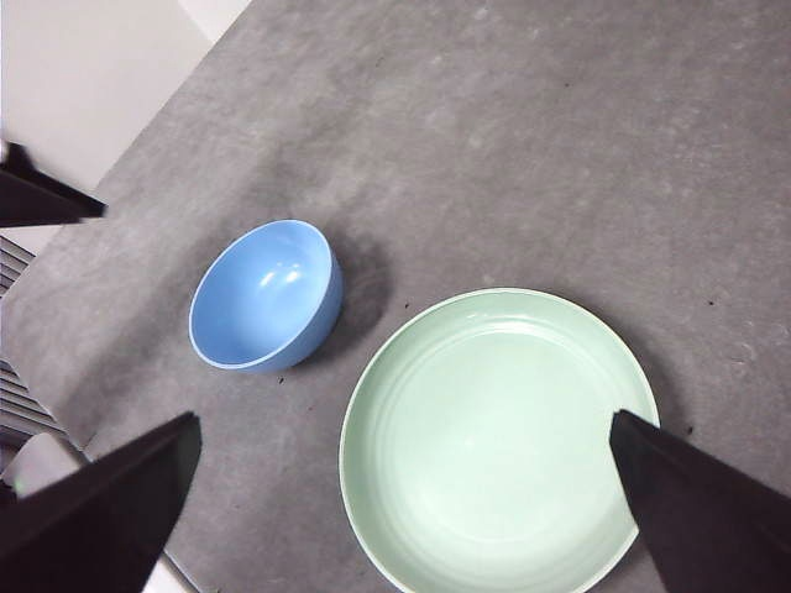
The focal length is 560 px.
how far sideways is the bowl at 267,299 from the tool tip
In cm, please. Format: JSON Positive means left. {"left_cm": 12.4}
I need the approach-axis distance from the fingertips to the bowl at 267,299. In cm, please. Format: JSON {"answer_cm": 35.9}
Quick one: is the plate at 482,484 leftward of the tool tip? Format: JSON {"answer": false}
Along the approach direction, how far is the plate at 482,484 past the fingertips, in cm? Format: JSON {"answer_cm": 17.4}
